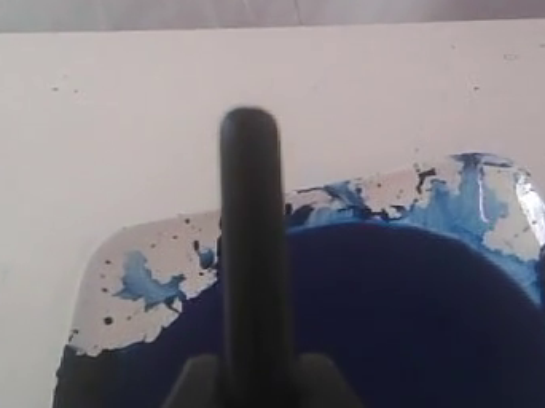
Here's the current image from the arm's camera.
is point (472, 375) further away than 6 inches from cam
Yes
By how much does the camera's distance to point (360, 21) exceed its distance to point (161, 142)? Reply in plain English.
Around 5.9 inches deeper.
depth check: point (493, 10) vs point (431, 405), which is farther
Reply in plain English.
The more distant is point (493, 10).
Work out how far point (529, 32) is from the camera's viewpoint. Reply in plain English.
Estimated at 19.7 inches.
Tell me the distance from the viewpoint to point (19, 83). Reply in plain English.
It's about 24.2 inches away.
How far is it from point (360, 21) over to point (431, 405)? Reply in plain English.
Close to 16.2 inches.
